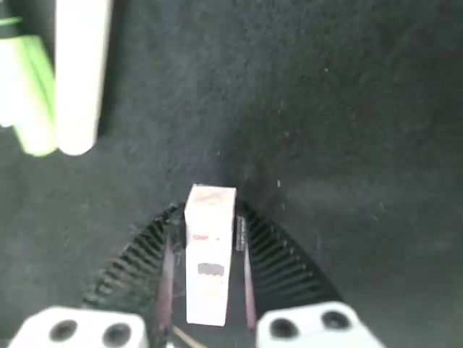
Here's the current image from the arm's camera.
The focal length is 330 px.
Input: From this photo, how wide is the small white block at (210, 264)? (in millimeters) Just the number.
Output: 17
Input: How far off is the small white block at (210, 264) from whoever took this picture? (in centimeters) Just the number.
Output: 12.7
